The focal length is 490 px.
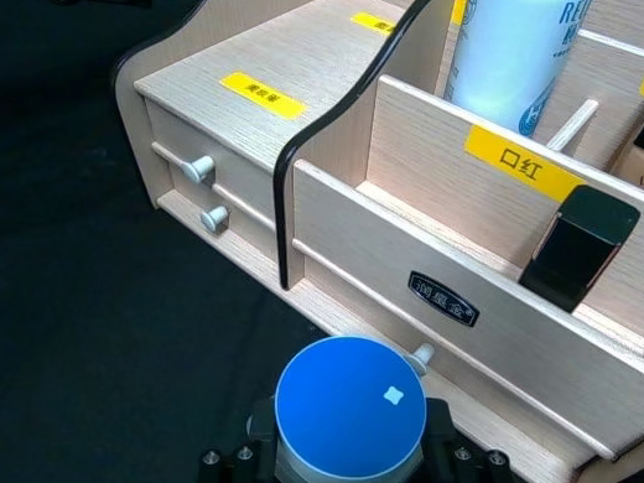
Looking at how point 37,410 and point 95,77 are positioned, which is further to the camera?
point 95,77

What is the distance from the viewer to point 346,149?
23.0cm

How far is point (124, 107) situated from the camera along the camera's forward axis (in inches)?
10.04

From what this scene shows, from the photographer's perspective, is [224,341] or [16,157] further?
[16,157]

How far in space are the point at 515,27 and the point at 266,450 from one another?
0.548 ft

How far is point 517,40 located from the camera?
0.181 metres

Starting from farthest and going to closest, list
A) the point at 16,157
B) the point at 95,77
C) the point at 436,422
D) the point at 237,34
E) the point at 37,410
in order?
1. the point at 95,77
2. the point at 16,157
3. the point at 237,34
4. the point at 37,410
5. the point at 436,422

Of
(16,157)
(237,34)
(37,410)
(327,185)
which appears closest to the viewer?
(327,185)

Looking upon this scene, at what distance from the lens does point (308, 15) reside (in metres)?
0.310

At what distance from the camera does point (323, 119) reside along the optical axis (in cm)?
21.1

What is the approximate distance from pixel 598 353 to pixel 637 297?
0.061 metres

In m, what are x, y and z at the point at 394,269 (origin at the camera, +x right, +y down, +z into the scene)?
(0.029, 0.011, 0.195)

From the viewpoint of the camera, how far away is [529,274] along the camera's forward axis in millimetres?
160

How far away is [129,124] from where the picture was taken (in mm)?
263

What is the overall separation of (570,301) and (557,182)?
0.182 ft

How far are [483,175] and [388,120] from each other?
51mm

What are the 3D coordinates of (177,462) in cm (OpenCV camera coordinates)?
(-6.3, 9.6, 20.7)

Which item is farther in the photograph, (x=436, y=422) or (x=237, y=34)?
(x=237, y=34)

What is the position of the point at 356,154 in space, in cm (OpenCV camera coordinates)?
(1.7, -4.2, 24.0)

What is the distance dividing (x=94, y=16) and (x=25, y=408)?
0.405 m

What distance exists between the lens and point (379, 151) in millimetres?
245

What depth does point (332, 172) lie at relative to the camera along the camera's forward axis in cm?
23.2

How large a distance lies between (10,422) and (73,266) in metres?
0.090
